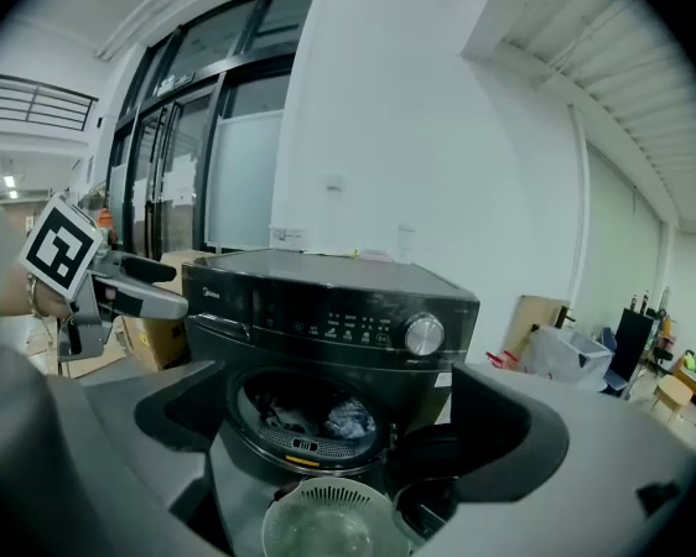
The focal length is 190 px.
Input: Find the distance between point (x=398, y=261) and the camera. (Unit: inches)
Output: About 26.5 inches from the camera.
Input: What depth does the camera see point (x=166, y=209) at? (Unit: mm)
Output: The depth is 1450 millimeters.
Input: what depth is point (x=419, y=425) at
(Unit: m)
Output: I'd estimate 0.336 meters.
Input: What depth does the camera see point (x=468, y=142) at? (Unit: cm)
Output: The camera is 87.4 centimeters from point (x=468, y=142).
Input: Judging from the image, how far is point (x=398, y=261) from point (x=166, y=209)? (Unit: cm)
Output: The distance is about 241.3 centimeters.
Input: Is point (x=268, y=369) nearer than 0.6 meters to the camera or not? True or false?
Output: True
